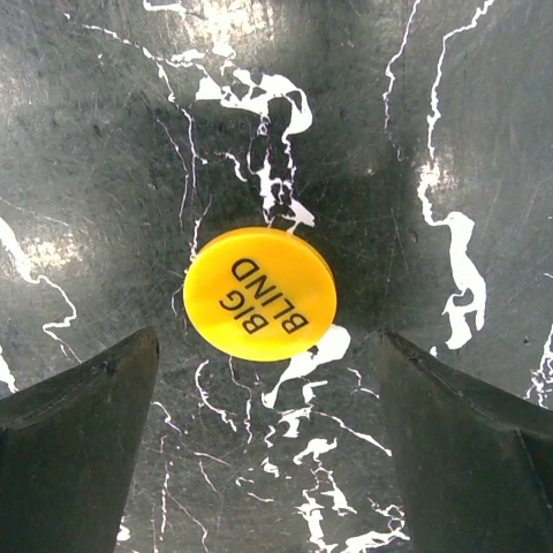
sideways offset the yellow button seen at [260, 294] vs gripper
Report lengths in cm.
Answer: Probably 0.1cm to the left.
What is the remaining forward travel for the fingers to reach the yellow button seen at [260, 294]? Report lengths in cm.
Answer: Still 0.8cm.
